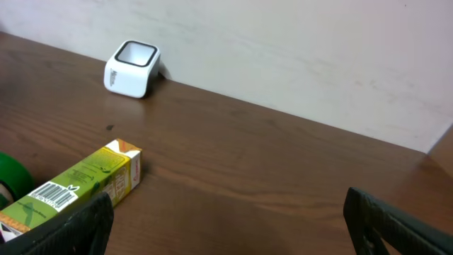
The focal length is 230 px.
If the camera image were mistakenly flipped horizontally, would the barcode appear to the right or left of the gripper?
right
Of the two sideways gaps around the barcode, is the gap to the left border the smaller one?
yes
